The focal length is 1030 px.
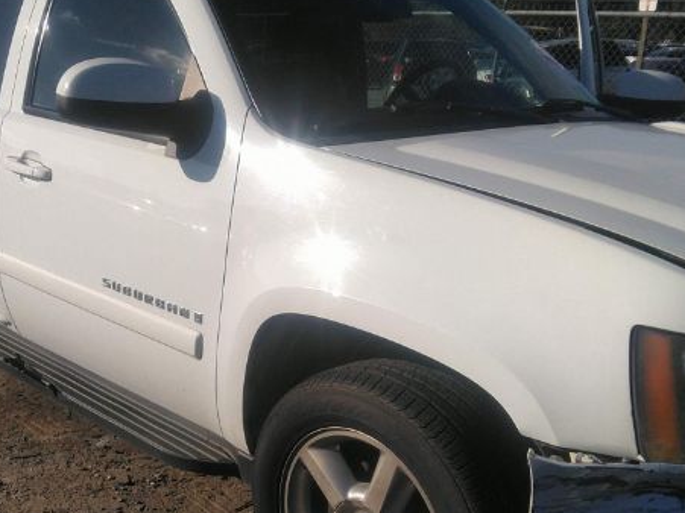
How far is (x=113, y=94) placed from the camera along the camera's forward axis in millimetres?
2856

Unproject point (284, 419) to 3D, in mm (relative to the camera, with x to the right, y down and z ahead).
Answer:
(-151, 427, 2678)

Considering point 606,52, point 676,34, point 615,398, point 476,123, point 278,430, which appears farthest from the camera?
point 676,34

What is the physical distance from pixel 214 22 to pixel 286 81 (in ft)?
0.92

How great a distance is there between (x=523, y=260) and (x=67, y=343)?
74.9 inches

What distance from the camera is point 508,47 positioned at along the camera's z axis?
3.88 metres

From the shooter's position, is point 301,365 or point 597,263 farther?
point 301,365

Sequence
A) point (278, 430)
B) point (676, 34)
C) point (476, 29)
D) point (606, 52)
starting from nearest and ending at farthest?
point (278, 430) < point (476, 29) < point (606, 52) < point (676, 34)

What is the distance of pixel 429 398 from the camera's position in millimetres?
2376

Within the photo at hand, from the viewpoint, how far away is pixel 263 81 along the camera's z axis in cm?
303

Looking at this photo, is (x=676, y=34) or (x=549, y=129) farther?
(x=676, y=34)

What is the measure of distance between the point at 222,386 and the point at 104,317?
590mm

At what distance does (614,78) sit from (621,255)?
7.30ft

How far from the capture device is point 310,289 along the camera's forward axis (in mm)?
2603

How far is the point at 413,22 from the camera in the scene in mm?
3688

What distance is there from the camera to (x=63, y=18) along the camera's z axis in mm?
3602

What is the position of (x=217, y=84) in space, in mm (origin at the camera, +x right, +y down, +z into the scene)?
(-362, -497, 3010)

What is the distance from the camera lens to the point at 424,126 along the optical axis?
3.16m

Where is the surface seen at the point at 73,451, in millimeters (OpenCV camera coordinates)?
(-1097, 795, 4096)

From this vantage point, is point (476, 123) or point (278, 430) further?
point (476, 123)

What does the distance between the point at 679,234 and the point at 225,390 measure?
1299 millimetres

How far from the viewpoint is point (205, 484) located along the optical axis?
3876 mm

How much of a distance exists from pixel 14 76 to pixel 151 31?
2.21 feet
